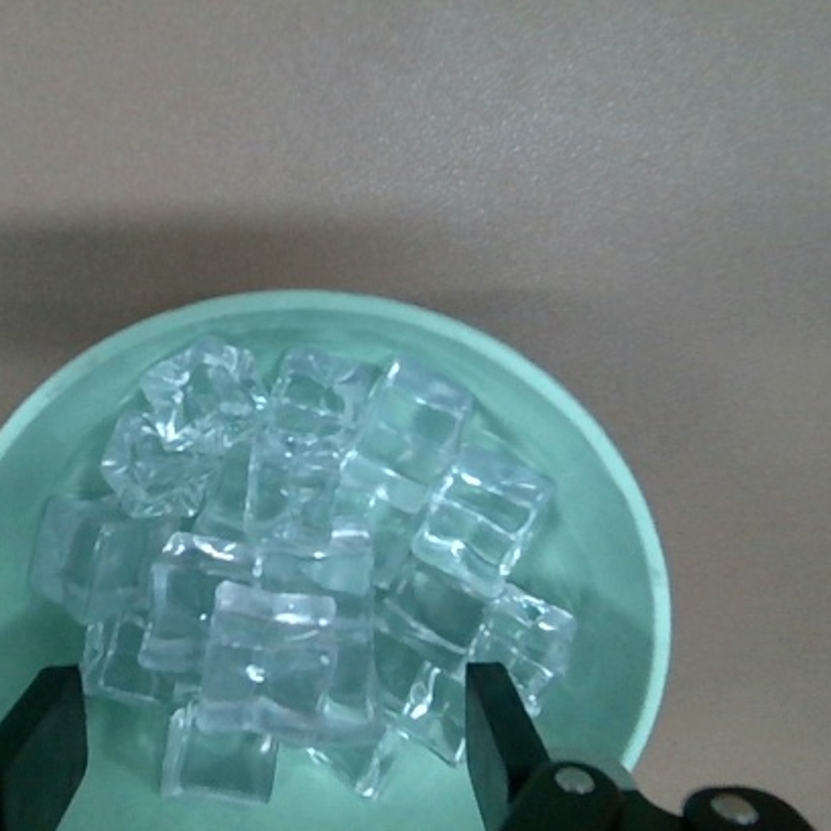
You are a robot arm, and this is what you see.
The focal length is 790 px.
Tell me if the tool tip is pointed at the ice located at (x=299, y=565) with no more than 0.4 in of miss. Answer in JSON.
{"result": false}
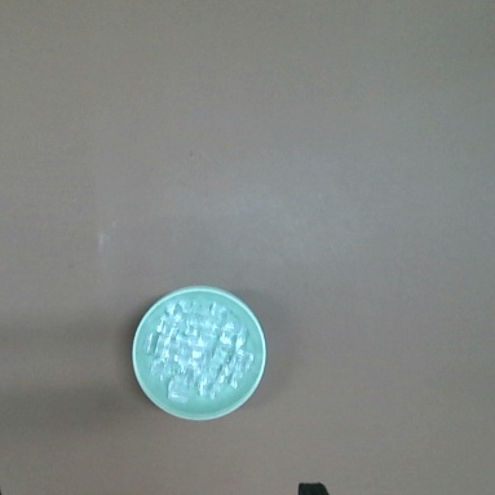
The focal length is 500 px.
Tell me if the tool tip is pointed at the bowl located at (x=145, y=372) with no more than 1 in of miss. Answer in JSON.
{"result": false}
